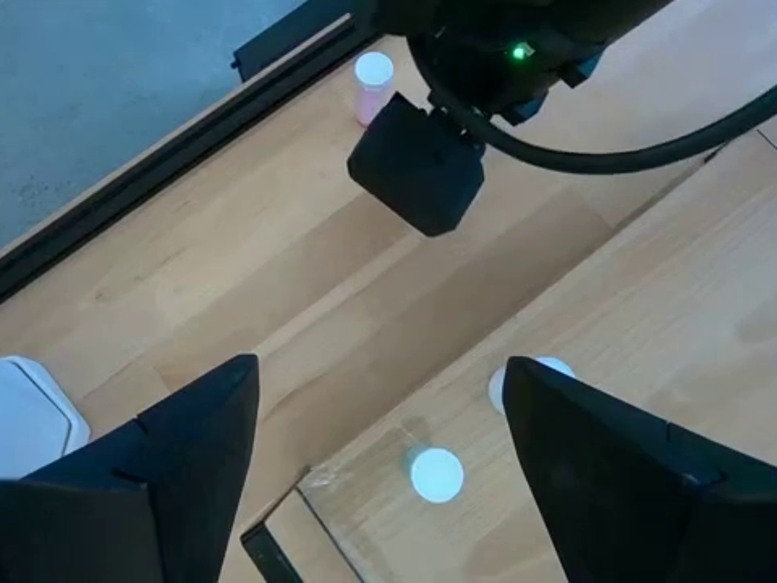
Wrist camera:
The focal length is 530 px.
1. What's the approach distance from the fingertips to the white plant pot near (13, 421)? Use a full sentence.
The remaining forward travel before the fingers are even with the white plant pot near (13, 421) is 156 mm.
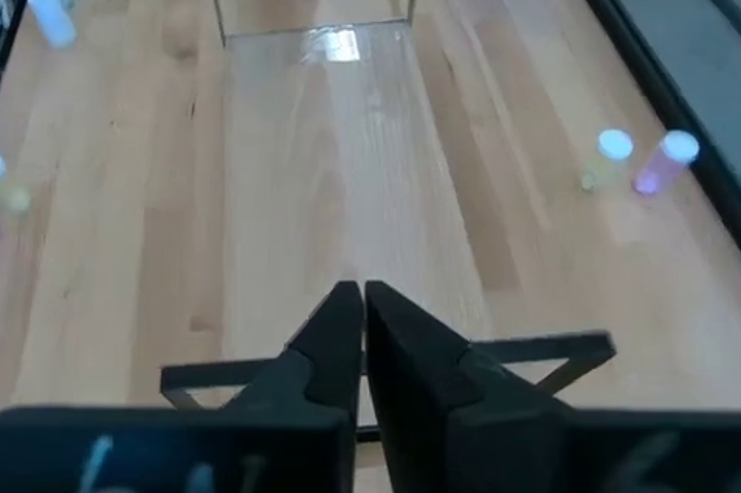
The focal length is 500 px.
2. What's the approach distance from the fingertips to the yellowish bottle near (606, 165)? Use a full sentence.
The remaining forward travel before the fingers are even with the yellowish bottle near (606, 165) is 332 mm.
